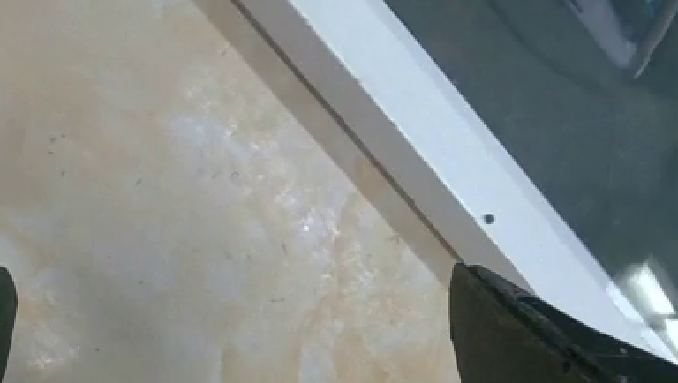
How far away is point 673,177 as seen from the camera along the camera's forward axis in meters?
0.310

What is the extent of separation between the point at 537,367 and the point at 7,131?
0.468 ft

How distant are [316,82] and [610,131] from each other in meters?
0.122

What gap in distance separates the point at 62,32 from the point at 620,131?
205 mm

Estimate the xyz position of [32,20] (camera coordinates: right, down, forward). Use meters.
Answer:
(-0.082, -0.046, 0.194)

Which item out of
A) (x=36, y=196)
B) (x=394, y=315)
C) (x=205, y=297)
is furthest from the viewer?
(x=394, y=315)

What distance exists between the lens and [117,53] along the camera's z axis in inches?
8.08

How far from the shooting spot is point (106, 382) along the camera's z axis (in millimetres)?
195

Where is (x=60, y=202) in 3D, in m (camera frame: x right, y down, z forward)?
(-0.074, 0.003, 0.193)

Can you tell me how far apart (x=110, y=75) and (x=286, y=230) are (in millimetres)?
68

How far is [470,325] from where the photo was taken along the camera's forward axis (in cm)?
14.2

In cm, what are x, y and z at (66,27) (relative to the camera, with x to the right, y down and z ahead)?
(-7.4, -4.5, 19.9)

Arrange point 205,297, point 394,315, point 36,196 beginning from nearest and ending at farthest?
point 36,196, point 205,297, point 394,315

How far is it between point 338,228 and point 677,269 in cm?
14.6

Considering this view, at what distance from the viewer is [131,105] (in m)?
0.206

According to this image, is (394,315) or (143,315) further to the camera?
(394,315)

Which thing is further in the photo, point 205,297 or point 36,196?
point 205,297

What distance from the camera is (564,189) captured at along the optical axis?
0.925 feet

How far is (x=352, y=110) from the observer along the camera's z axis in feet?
0.792

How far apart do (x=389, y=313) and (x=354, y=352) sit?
1.7 centimetres

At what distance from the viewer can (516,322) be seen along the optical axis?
121mm

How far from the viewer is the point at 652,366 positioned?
0.102m

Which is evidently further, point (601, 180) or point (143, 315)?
point (601, 180)
